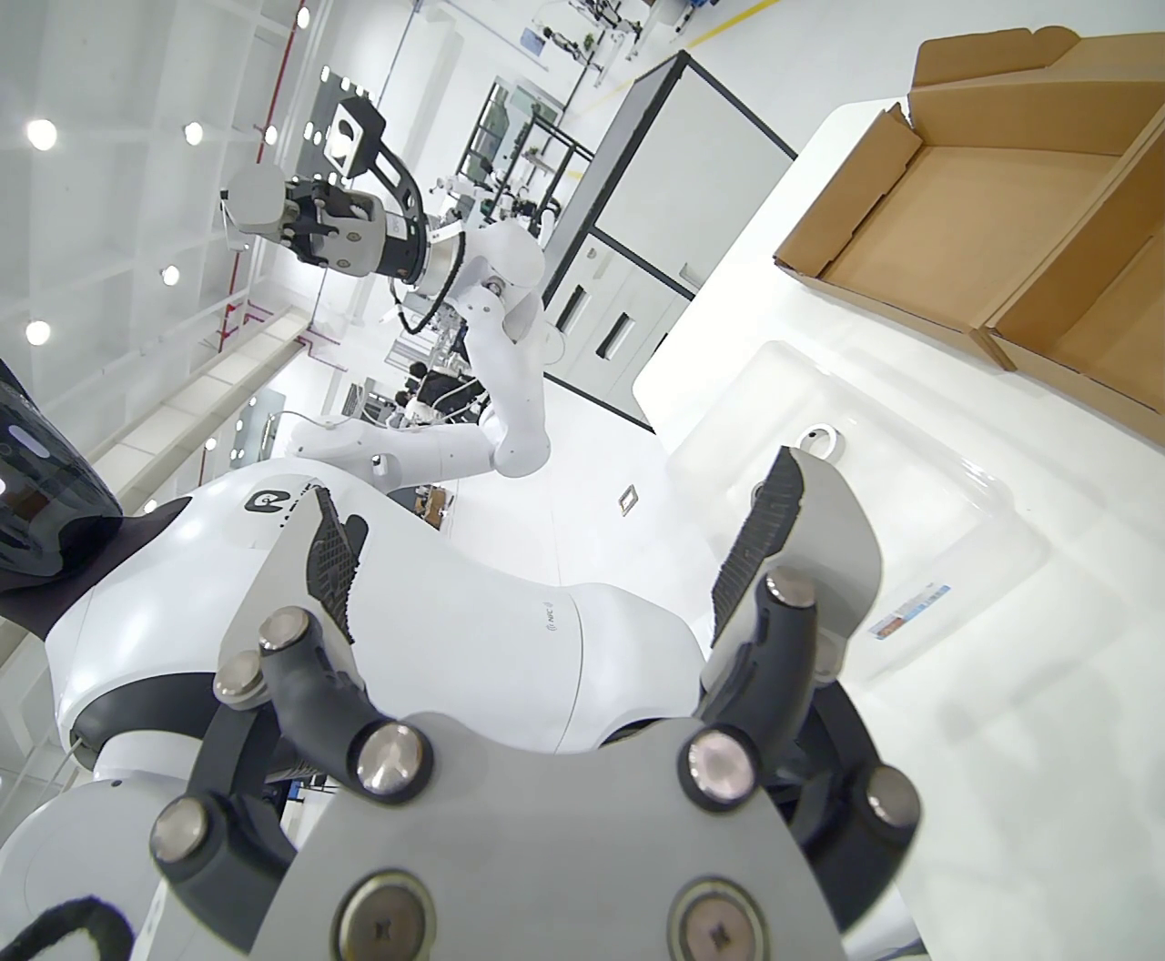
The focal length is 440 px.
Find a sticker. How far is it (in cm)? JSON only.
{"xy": [920, 601], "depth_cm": 33.4}
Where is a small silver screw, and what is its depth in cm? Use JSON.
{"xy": [390, 755], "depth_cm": 5.3}
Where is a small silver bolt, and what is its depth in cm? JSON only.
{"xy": [179, 829], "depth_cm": 5.8}
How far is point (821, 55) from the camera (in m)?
1.923
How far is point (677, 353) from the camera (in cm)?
84.6
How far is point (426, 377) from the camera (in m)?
3.663
